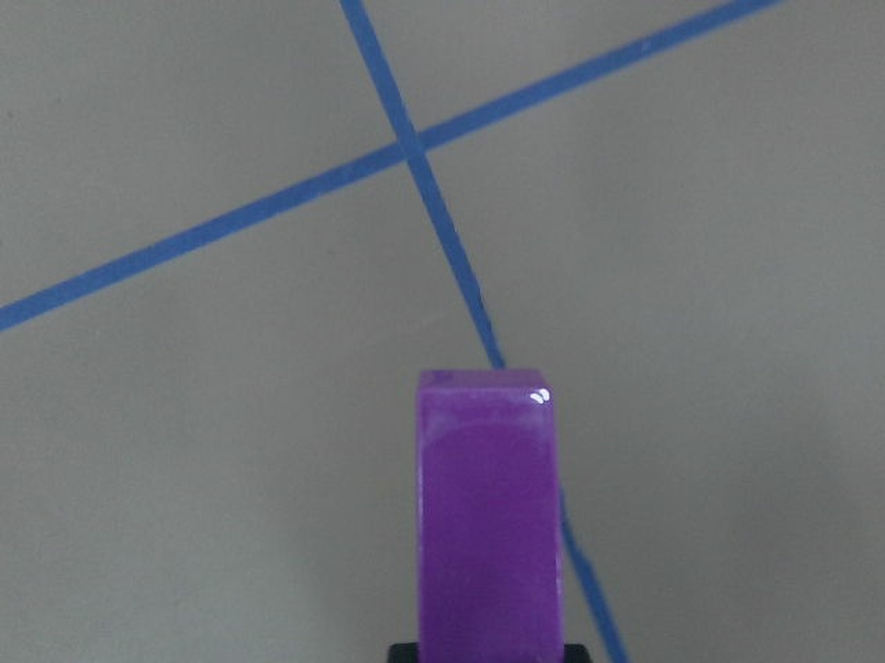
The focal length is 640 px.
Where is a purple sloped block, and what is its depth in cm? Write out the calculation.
Location: (490, 587)
Endpoints: (419, 517), (557, 515)
Size in the image = √((557 − 419)² + (517 − 515)²) = 138 px
Real size ≈ 3.0 cm
Depth = focal length × real size / size in the image = 640 × 3.0 / 138 = 13.9 cm
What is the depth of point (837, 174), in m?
0.340
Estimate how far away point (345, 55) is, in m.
0.305
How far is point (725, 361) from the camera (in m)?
0.343
